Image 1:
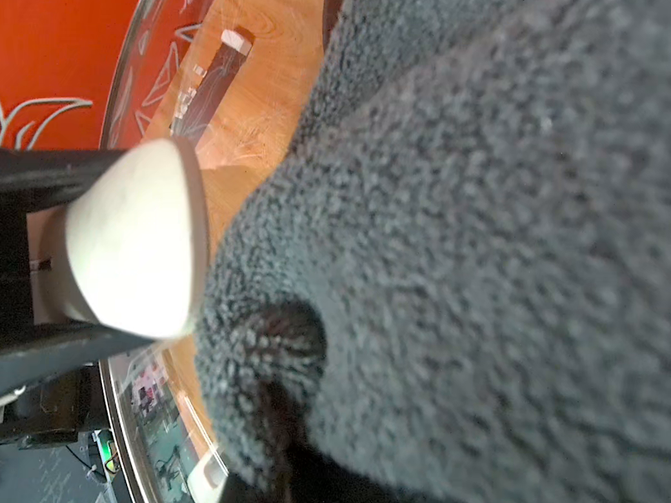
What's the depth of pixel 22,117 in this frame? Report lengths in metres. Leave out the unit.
0.531
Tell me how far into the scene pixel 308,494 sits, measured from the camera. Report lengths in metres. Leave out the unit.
0.077
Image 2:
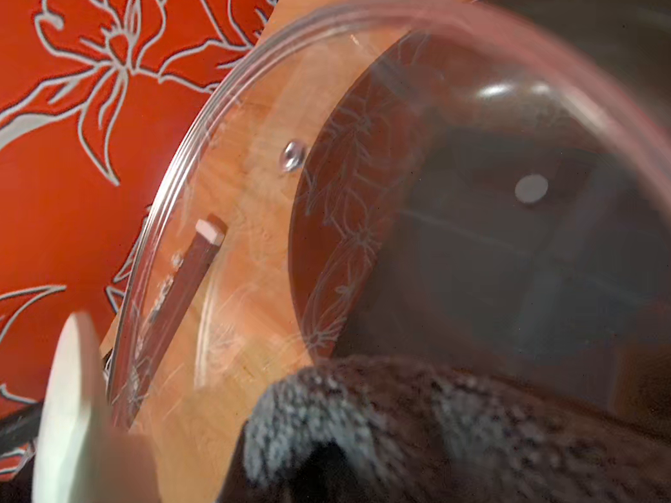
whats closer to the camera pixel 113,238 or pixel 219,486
pixel 219,486
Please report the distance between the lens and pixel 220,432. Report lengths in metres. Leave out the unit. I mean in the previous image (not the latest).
0.083
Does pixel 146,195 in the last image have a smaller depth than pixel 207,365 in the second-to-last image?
No
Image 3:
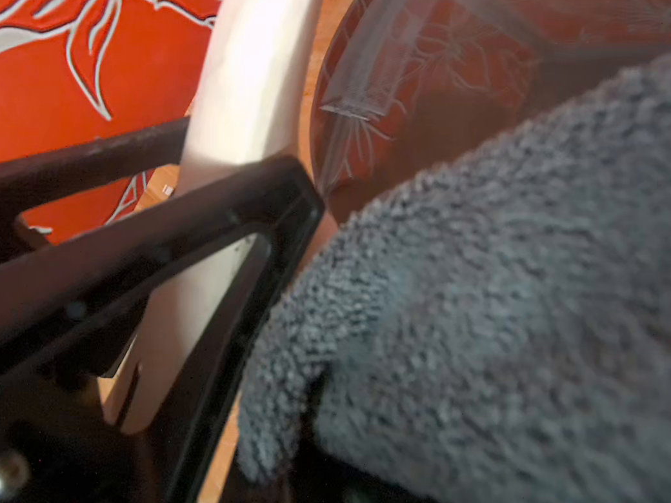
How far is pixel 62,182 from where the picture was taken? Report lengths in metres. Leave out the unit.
0.095
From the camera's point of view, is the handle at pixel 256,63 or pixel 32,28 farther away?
pixel 32,28
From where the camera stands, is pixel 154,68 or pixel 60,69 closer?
pixel 60,69
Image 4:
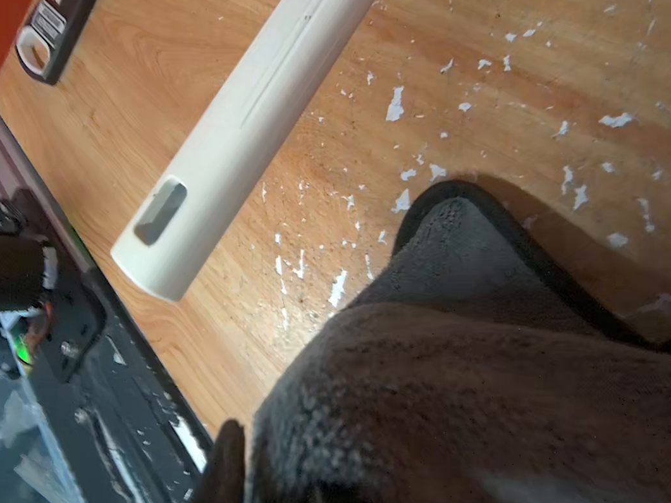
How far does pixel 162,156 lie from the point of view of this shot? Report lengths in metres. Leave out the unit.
0.334
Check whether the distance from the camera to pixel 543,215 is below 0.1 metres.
No
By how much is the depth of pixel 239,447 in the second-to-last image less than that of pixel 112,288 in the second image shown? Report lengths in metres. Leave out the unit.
0.578
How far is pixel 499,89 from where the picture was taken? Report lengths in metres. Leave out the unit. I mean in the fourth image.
0.231
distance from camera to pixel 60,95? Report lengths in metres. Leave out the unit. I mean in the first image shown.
0.548
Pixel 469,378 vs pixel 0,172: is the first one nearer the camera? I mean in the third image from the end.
Yes
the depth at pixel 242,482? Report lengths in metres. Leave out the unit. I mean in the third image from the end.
0.078
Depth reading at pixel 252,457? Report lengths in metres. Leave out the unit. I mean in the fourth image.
0.097
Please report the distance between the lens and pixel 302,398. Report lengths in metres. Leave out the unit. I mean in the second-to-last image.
0.085
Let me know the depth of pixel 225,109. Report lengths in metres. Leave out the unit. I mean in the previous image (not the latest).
0.086
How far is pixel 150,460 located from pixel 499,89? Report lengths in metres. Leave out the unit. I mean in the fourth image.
0.322
